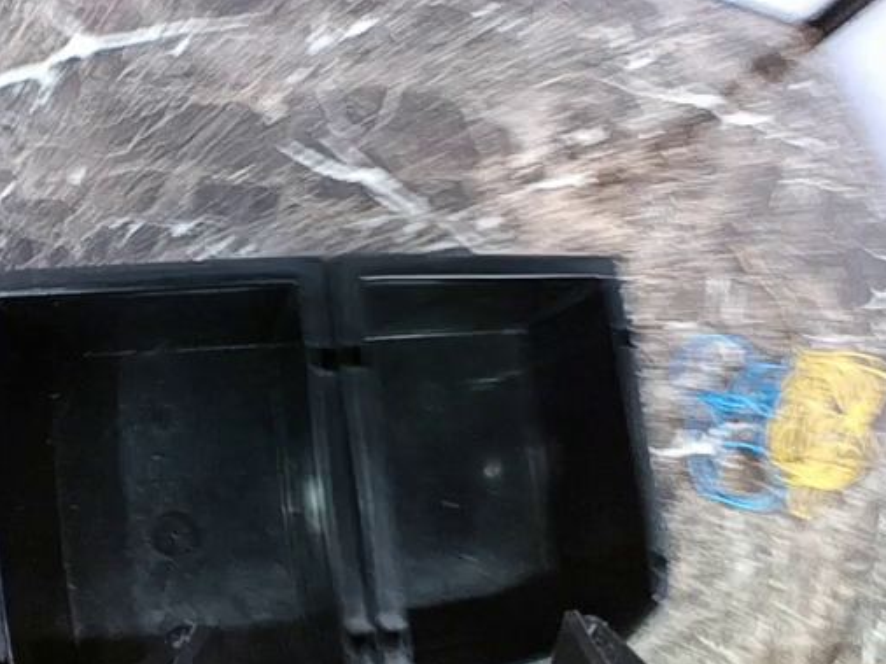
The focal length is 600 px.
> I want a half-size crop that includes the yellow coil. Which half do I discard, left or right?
left
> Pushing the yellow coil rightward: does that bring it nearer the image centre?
no
